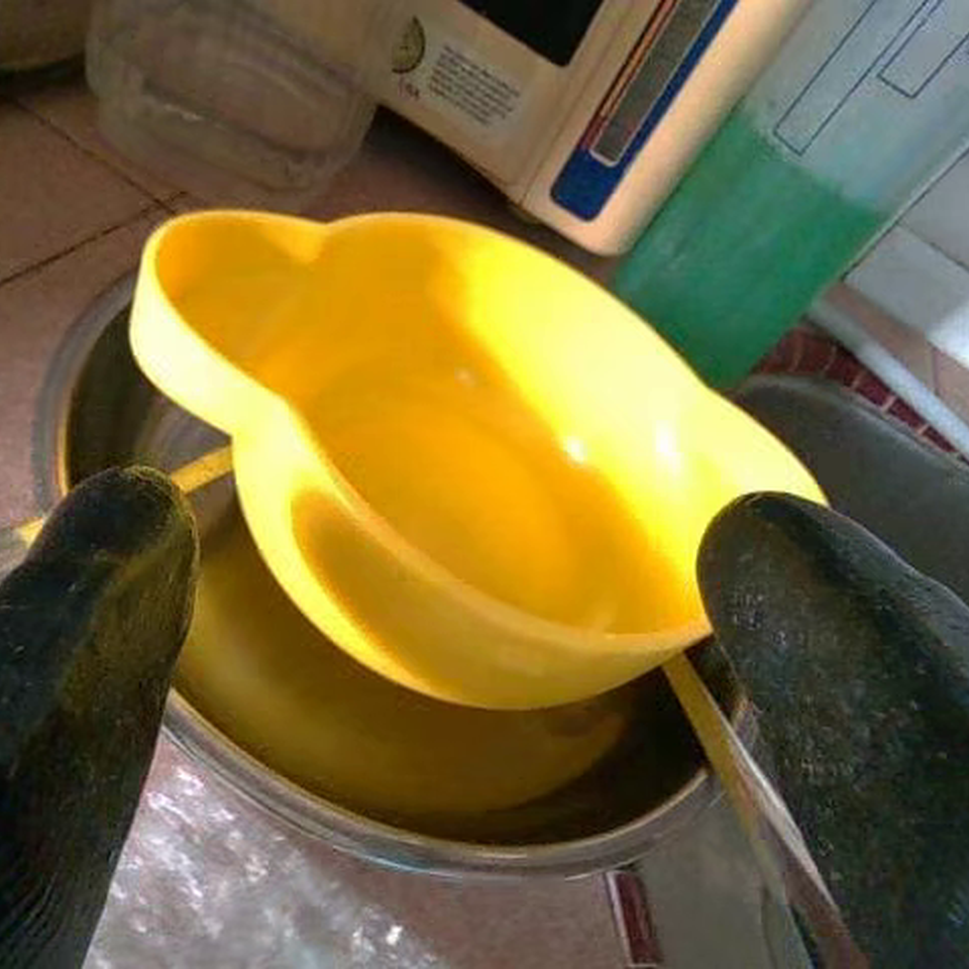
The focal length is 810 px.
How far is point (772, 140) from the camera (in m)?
0.24
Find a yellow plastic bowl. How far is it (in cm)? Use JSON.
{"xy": [485, 473], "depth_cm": 20.4}
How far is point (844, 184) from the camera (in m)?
0.23
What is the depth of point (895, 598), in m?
0.07
